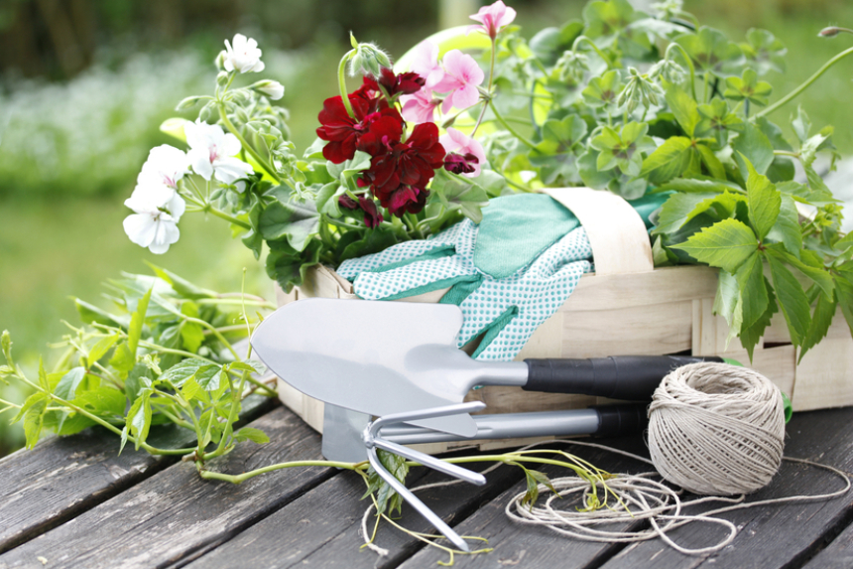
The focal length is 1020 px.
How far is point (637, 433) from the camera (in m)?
0.70
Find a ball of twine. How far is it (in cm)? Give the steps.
Location: (716, 429)
Endpoints: (650, 407), (782, 449)
Apparent size = sqrt((782 - 650)^2 + (449 - 407)^2) = 139 px
True size ≈ 8.4 cm
Depth = focal length * true size / apparent size = 1020 * 8.4 / 139 = 61.6 cm
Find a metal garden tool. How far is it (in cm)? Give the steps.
Location: (423, 361)
Endpoints: (252, 342), (716, 357)
Apparent size = sqrt((716 - 252)^2 + (357 - 342)^2) = 464 px
True size ≈ 29.4 cm
Depth = focal length * true size / apparent size = 1020 * 29.4 / 464 = 64.6 cm
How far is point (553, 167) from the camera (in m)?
0.84
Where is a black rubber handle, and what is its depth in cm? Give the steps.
Location: (606, 373)
Endpoints: (529, 379), (721, 359)
Apparent size = sqrt((721 - 529)^2 + (379 - 359)^2) = 193 px
True size ≈ 12.6 cm
Depth = focal length * true size / apparent size = 1020 * 12.6 / 193 = 66.6 cm
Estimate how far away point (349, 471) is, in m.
0.67
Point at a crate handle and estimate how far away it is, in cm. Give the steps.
Location: (609, 229)
Endpoints: (570, 188), (648, 271)
Apparent size = sqrt((648 - 570)^2 + (271 - 188)^2) = 114 px
True size ≈ 7.8 cm
Depth = focal length * true size / apparent size = 1020 * 7.8 / 114 = 69.8 cm
